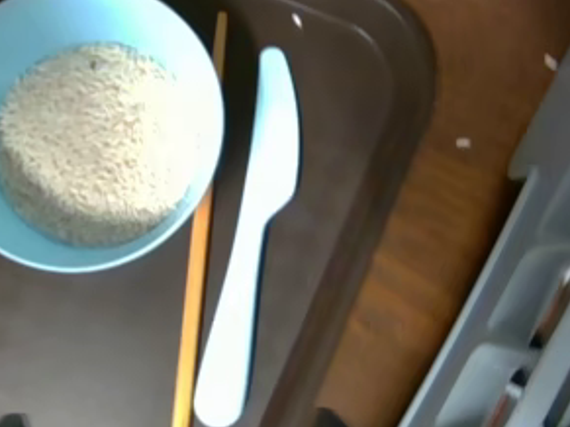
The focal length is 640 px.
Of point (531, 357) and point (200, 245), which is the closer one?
point (531, 357)

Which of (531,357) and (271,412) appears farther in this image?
(271,412)

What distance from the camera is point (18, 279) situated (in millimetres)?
282

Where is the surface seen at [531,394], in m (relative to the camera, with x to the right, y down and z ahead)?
(0.070, 0.053, 0.198)

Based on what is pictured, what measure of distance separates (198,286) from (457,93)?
148 mm

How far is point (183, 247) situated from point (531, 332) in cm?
14.4

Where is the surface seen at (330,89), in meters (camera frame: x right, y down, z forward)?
(0.019, -0.057, 0.301)

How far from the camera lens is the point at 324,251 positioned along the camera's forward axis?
29.3cm

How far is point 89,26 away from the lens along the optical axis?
10.79 inches

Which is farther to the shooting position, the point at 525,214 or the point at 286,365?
the point at 286,365

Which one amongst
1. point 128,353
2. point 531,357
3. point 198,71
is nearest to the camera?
point 531,357

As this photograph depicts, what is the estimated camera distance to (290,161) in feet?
0.96

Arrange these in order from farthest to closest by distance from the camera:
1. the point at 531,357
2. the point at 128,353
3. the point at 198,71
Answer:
the point at 128,353 → the point at 198,71 → the point at 531,357

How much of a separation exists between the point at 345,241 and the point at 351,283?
0.061 feet

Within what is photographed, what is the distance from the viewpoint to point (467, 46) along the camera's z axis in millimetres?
312

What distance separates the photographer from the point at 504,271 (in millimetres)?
253

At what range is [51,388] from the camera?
0.913ft

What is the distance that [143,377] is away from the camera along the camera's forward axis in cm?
28.2

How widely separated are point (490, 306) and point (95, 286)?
0.17 metres

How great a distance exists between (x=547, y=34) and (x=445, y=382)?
0.561 ft

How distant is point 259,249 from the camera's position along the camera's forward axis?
0.29 meters

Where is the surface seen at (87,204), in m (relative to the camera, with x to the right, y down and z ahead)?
(-0.089, -0.004, 0.276)

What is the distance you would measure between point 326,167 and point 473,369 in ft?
0.35
